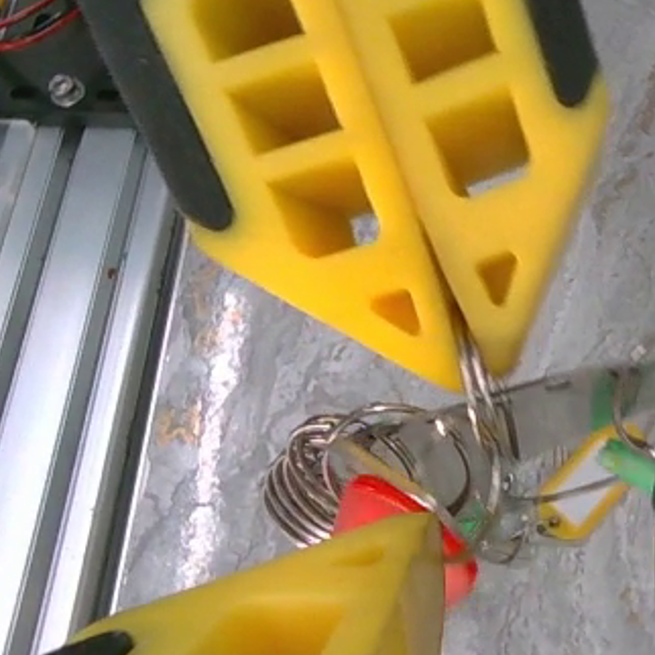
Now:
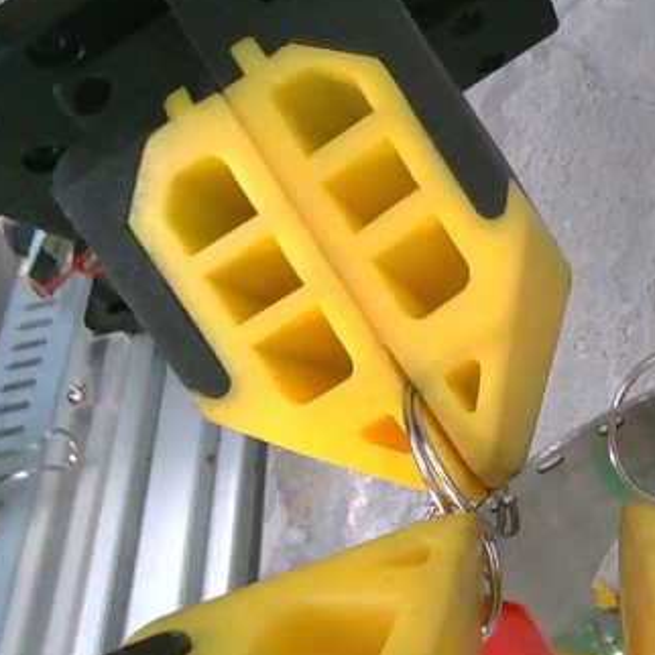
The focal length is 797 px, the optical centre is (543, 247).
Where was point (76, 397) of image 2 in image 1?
out of view
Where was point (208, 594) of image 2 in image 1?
[96, 408]
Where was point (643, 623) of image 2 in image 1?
on the gripper
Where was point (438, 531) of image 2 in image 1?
on the gripper
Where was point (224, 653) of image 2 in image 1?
on the gripper
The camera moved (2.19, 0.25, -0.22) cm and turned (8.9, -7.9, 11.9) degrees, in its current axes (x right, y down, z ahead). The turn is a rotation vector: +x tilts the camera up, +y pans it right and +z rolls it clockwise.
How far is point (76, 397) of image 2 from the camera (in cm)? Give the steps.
Same point in image 1: out of view, so can't triangulate
Estimated depth ≈ 34.2 cm
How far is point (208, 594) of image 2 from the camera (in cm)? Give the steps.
Same point in image 1: (96, 408)
Lens distortion: small
With the camera's turn undone = (96, 408) rotated by (-8.9, 7.9, -11.9) degrees = (265, 605)
Shift in x = 265 - 208 = 57 px
Pixels from centre = 265 - 543 = -278 px
Depth = (focal length * move right - pixels from centre * move ahead) / shift = (797 * 2.19 - (-278) * (-0.22)) / 57 = (1745.43 - 61.16) / 57 = 1684.27 / 57 = 29.5 cm
